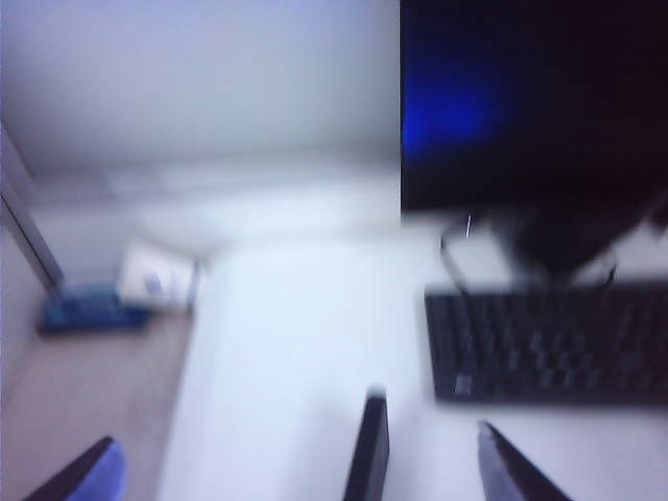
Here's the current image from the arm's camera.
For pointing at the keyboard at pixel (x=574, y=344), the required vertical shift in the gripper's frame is down.
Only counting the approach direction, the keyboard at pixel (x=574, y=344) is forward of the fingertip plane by 28.2 cm.
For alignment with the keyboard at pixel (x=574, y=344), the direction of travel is right.
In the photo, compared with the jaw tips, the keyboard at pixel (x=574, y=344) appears higher.
